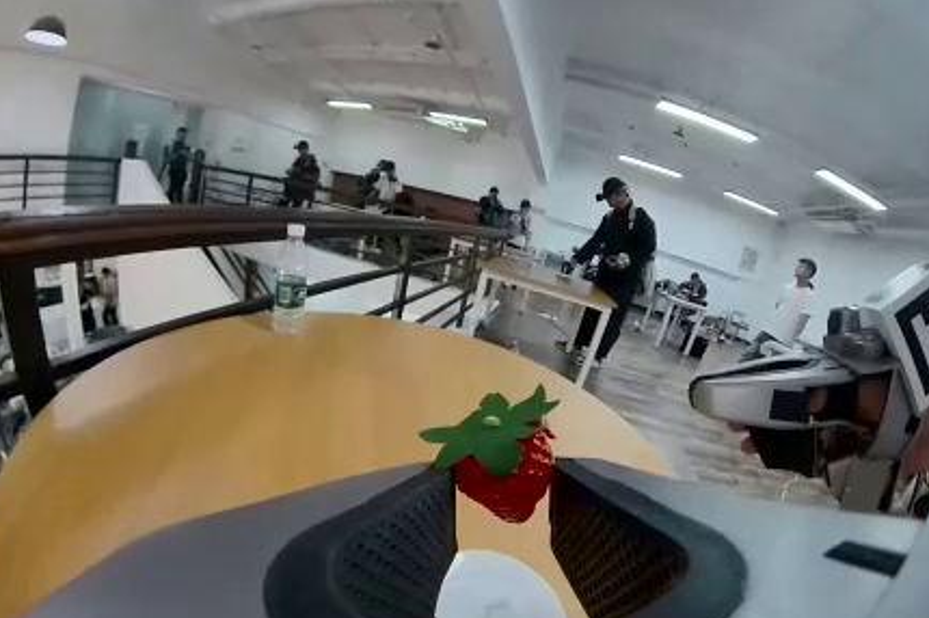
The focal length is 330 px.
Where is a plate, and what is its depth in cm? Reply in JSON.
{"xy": [478, 599], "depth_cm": 23.6}
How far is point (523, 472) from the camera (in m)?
0.08
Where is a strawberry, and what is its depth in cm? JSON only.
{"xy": [502, 459], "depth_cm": 7.8}
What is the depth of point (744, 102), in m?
3.22
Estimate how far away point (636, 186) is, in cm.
562.1
